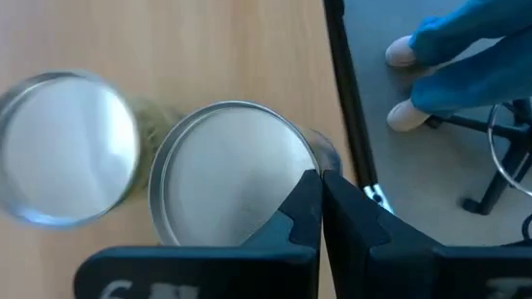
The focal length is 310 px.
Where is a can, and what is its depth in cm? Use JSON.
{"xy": [67, 145], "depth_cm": 13.5}
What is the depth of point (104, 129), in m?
0.136
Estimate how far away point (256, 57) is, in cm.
23.9
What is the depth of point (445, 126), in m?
1.245
